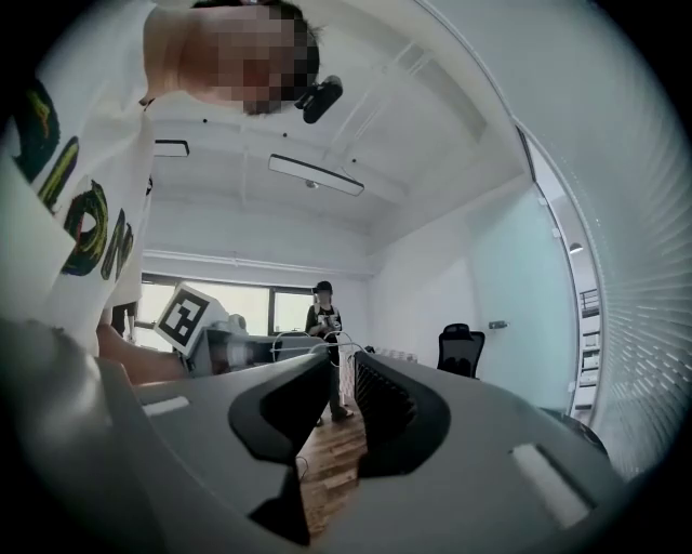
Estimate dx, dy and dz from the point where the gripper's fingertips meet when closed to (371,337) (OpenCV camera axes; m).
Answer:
(0.453, 1.107, 2.791)

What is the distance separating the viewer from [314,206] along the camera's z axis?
2662 mm

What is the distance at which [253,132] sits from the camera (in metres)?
1.362

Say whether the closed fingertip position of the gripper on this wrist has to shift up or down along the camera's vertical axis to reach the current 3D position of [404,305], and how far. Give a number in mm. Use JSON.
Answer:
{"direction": "down", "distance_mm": 414}

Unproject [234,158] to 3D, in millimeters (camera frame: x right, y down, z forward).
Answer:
(-1484, -1519, 1632)

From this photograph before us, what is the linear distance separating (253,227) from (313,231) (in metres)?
0.970

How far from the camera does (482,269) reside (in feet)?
4.732

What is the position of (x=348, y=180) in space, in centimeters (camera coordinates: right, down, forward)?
(1.7, -106.7, 171.1)

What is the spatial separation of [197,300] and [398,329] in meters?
2.576

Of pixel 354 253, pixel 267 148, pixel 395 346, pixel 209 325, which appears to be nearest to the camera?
pixel 209 325

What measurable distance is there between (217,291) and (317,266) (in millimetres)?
1671

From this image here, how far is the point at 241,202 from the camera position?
7.501 ft

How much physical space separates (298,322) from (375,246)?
1.953 meters

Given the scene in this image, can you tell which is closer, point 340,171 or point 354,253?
point 340,171

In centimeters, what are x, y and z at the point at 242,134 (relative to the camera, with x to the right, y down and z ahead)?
(-120.0, -160.3, 134.9)

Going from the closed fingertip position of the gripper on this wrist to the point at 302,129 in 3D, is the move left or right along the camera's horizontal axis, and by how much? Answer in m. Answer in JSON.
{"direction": "left", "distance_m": 0.496}

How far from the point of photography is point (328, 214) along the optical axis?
2.902 meters

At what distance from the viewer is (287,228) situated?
2540 millimetres

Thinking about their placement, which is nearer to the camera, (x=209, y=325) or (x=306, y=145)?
(x=209, y=325)

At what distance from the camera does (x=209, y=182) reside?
1876mm

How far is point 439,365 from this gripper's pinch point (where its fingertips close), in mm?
1924

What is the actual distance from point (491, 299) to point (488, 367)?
70.6 cm

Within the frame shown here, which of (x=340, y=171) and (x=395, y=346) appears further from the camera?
(x=395, y=346)

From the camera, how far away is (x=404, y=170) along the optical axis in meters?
2.091

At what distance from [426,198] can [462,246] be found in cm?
91.2

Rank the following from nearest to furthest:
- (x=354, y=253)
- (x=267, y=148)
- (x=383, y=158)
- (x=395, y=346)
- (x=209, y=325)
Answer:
(x=209, y=325) < (x=267, y=148) < (x=383, y=158) < (x=395, y=346) < (x=354, y=253)

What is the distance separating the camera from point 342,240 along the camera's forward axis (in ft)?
9.601
